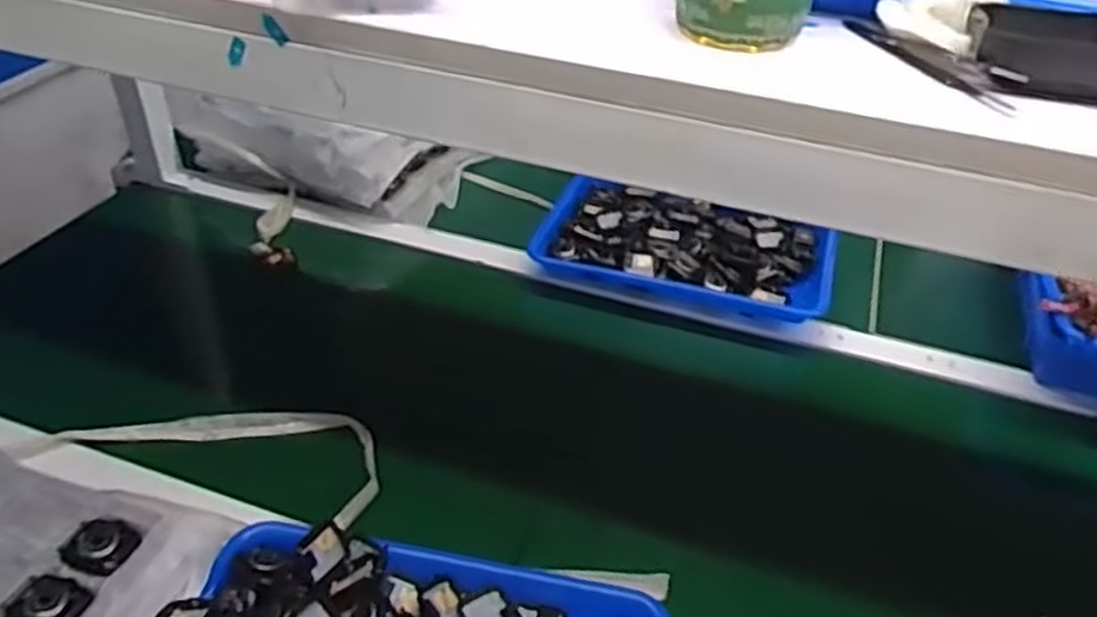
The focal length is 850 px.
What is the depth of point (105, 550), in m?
0.60
